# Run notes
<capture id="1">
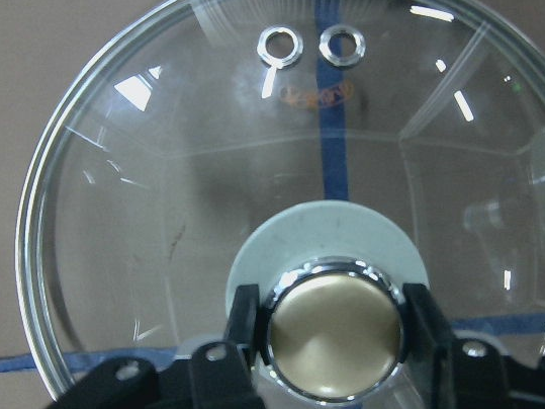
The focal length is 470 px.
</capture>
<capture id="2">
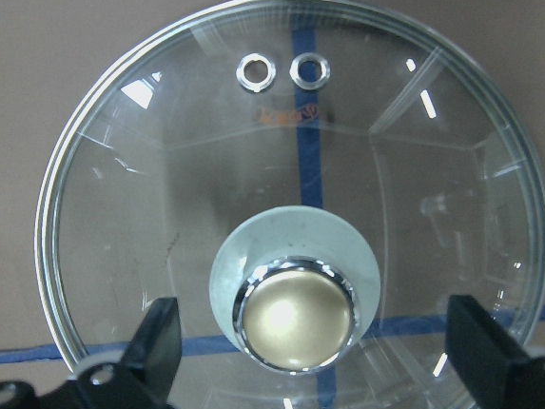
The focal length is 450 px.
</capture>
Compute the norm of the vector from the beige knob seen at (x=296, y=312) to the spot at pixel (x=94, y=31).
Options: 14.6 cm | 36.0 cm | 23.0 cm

14.6 cm

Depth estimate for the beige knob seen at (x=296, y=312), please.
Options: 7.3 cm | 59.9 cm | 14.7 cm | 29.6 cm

14.7 cm

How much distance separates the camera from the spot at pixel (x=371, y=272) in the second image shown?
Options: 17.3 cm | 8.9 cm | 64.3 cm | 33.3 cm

17.3 cm

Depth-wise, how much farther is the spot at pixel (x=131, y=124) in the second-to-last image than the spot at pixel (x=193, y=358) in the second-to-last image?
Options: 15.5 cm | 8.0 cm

8.0 cm

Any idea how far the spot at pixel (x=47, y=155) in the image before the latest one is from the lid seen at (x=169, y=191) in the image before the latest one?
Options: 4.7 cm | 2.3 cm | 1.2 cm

4.7 cm

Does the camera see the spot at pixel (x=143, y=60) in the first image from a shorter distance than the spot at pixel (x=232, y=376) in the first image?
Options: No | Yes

No

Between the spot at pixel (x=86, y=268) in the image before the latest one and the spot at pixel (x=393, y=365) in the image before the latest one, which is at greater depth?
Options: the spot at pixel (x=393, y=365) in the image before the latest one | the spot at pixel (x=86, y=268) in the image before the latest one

the spot at pixel (x=86, y=268) in the image before the latest one

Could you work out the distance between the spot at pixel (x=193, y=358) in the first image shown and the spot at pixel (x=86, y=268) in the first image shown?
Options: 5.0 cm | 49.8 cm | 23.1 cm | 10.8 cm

10.8 cm

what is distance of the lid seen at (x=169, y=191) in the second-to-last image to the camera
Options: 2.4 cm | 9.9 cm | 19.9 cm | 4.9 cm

19.9 cm

